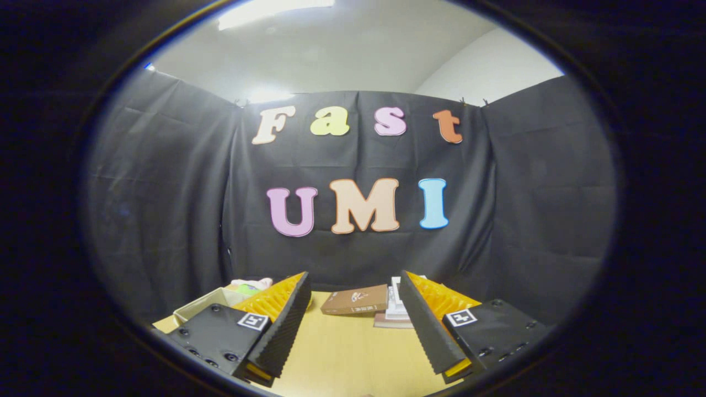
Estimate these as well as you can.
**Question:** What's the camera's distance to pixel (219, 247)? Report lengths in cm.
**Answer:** 86.5

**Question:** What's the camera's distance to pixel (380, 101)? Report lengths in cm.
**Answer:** 99.0

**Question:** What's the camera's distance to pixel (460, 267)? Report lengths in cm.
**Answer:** 89.5

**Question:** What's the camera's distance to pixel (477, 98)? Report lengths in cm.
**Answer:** 78.0

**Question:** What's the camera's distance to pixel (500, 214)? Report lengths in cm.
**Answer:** 81.2

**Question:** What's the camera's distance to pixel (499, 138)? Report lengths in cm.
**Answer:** 75.3

